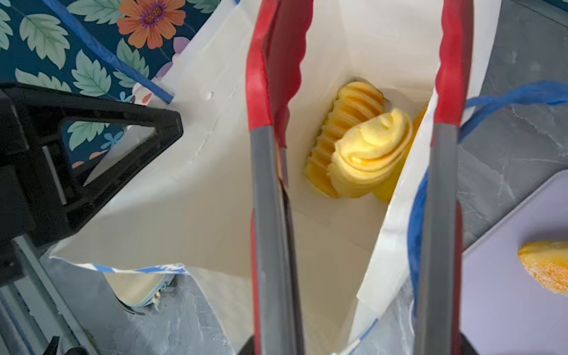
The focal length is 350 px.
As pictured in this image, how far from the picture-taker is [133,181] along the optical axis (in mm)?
237

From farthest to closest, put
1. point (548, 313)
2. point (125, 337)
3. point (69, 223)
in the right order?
point (125, 337) → point (548, 313) → point (69, 223)

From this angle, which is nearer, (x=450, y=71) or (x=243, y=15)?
(x=450, y=71)

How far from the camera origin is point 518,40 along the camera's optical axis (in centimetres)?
42.2

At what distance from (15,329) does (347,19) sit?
57.0cm

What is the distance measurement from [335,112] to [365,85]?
49mm

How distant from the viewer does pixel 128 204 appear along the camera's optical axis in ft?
0.77

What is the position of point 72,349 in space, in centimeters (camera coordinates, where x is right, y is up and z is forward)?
(-25.2, -19.5, 50.9)

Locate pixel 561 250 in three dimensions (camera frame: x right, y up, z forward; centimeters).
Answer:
(27.1, -6.8, 30.0)

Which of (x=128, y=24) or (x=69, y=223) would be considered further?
(x=128, y=24)

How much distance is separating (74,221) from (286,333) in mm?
152

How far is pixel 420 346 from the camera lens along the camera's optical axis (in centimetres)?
7.2

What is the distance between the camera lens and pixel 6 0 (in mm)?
451

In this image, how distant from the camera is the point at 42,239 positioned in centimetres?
18.3

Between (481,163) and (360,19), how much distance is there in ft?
0.76

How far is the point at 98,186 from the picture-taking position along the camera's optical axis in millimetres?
202

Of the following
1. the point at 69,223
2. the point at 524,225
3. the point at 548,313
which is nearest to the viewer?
the point at 69,223

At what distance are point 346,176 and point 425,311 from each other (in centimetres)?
29.1

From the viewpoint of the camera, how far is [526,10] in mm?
431

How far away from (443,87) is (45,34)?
546 mm

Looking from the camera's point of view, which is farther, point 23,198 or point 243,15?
point 243,15

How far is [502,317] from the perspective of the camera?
34.8cm

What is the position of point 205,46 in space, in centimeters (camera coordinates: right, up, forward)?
(-4.8, 8.0, 23.5)
